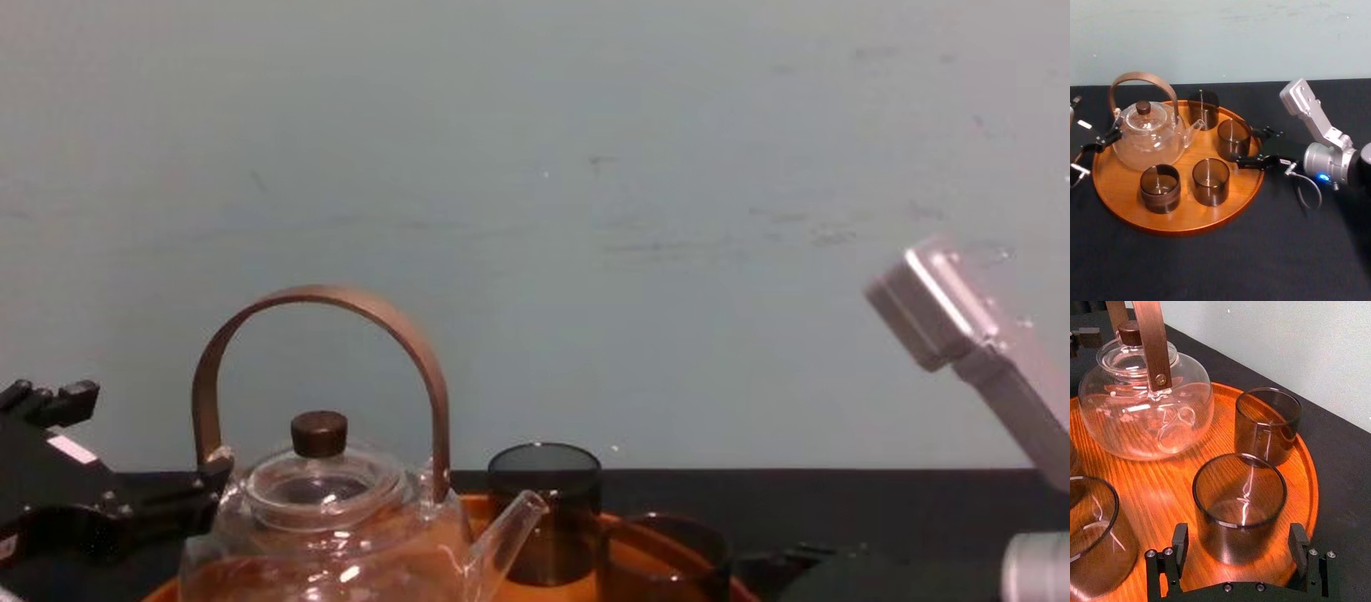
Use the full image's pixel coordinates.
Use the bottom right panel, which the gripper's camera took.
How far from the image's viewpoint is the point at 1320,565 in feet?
0.477

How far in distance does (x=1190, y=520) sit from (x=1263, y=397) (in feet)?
0.490

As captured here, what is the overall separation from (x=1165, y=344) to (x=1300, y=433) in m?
0.197

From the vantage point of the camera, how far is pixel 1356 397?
32.6cm

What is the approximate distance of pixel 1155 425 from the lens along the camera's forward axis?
0.234m

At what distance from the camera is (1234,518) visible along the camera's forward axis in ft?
0.730

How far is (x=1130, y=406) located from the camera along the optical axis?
230 mm

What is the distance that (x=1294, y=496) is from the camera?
23.8 centimetres

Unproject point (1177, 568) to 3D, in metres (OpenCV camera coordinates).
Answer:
(-0.025, 0.069, 0.147)

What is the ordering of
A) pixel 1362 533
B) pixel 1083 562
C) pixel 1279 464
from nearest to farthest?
pixel 1083 562 < pixel 1362 533 < pixel 1279 464

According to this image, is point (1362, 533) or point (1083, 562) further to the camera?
point (1362, 533)

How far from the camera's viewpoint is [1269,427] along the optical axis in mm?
231

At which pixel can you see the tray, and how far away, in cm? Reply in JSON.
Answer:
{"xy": [1308, 490], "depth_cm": 24.2}

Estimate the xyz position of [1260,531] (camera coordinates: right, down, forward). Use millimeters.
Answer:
(25, 49, 154)

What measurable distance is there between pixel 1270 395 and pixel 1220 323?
0.284m

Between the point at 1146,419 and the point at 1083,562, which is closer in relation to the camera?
the point at 1083,562

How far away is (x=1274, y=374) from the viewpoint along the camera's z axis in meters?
0.424

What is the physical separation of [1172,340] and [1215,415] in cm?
31.0

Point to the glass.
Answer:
(1241, 503)
